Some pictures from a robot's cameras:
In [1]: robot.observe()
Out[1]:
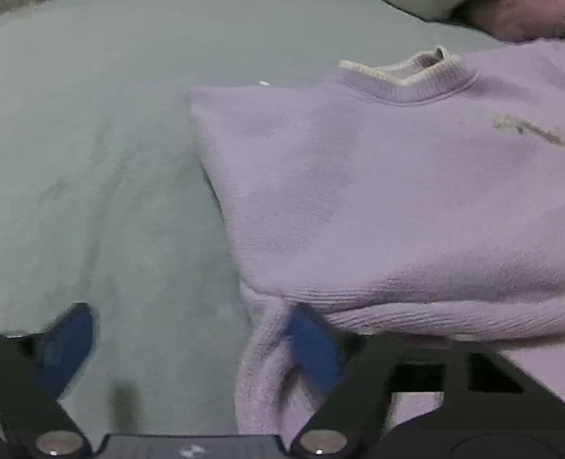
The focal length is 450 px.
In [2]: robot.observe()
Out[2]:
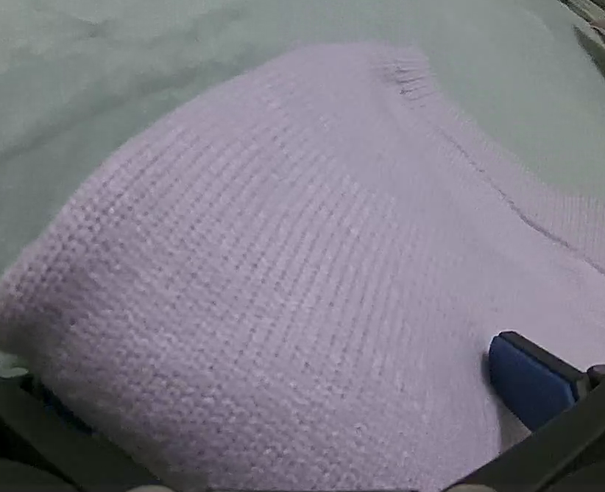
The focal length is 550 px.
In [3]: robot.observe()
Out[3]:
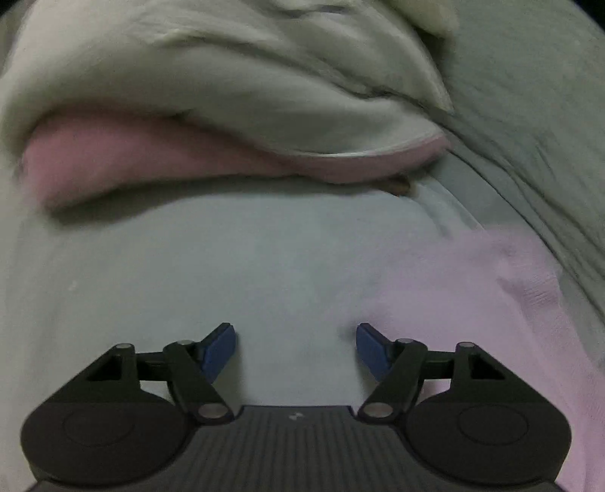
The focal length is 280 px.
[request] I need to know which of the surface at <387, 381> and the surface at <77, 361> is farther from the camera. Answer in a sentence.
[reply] Comparing the surface at <77, 361> and the surface at <387, 381>, the more distant object is the surface at <77, 361>.
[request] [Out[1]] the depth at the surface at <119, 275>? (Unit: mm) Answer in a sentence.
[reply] From the lens, the surface at <119, 275> is about 218 mm away.
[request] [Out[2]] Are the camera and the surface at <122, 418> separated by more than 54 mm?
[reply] yep
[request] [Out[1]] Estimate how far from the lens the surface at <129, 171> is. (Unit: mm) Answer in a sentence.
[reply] The depth of the surface at <129, 171> is 293 mm.
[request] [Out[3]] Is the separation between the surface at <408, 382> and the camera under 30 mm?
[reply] nope
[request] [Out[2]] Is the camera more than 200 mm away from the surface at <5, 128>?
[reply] nope
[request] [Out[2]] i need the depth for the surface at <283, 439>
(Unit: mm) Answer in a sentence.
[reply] From the look of it, the surface at <283, 439> is 96 mm from the camera.
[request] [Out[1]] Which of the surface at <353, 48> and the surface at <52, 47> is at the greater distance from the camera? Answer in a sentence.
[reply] Between the surface at <353, 48> and the surface at <52, 47>, the more distant from the lens is the surface at <52, 47>.
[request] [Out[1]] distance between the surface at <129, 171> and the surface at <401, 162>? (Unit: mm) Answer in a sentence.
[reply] Measured in 3D, the distance from the surface at <129, 171> to the surface at <401, 162> is 178 mm.
